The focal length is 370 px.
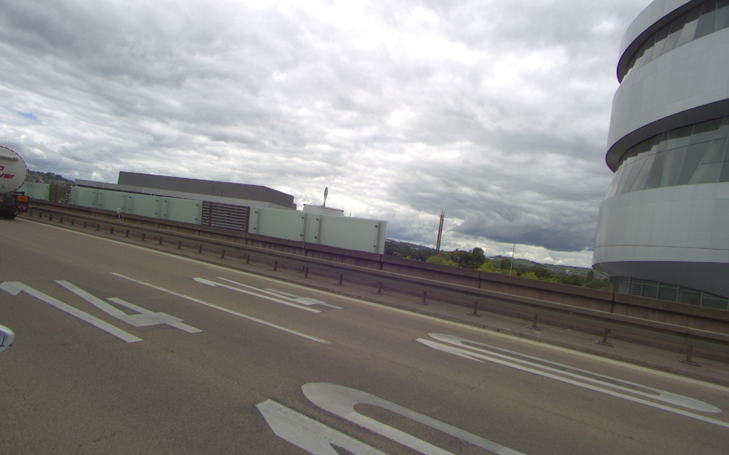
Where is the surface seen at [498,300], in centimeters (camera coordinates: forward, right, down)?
(847, 299, 137)

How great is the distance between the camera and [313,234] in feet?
42.5

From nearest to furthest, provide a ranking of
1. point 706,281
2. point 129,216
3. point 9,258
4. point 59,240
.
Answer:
1. point 9,258
2. point 59,240
3. point 129,216
4. point 706,281

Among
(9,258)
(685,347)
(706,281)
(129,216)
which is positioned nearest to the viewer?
(685,347)

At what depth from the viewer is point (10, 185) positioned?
1748 centimetres

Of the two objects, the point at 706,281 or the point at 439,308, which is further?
the point at 706,281

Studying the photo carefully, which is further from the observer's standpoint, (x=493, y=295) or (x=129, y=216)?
(x=129, y=216)

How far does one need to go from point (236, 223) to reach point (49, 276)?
8.05 metres

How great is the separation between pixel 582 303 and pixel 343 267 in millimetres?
6061

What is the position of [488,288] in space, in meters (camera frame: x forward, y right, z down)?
(9.87, 3.22, 1.30)

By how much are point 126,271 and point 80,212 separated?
1666 cm

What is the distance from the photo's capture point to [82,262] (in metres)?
9.30

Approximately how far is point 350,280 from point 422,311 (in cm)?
378

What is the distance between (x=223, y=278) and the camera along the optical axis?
32.1 ft

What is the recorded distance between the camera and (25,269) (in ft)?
25.0

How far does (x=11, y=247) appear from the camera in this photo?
10084 mm

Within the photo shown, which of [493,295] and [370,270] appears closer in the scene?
[493,295]

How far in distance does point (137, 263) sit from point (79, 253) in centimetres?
203

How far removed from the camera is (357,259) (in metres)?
12.0

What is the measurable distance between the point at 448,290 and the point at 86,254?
402 inches

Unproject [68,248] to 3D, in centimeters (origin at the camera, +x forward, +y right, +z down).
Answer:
(1162, -922, 32)

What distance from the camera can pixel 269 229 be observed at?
554 inches

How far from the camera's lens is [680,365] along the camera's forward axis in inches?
264
